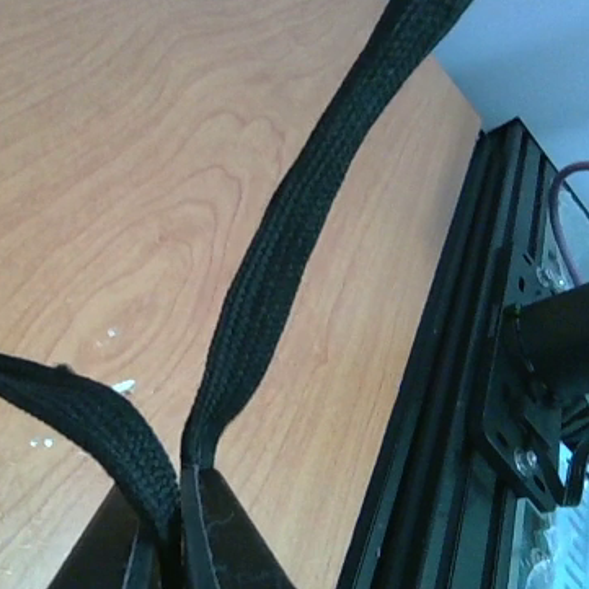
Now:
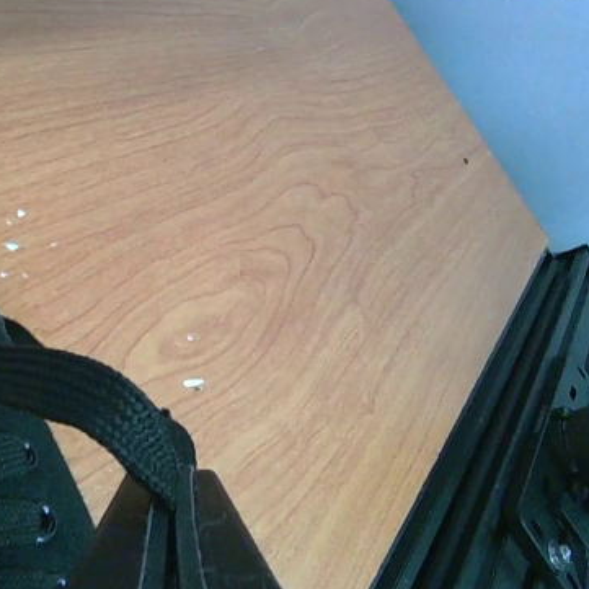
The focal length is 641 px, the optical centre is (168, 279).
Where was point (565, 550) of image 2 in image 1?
[531, 456]
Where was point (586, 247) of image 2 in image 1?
[517, 120]
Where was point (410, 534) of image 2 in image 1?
[380, 482]
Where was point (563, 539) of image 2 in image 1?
[527, 443]
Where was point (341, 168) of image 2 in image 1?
[259, 85]
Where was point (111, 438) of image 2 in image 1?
on the gripper
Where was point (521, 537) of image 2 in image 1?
[487, 451]
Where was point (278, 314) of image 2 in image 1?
[209, 276]
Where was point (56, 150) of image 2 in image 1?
out of view
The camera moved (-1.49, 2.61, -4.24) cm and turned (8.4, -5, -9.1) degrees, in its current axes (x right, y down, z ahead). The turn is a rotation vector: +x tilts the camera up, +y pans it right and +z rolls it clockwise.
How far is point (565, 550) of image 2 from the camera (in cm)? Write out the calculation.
In image 1: (531, 456)
Lens distortion: too large to triangulate
Depth: about 34.8 cm
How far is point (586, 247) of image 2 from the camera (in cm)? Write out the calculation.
In image 1: (517, 120)
Lens distortion: too large to triangulate
Depth: about 64.0 cm
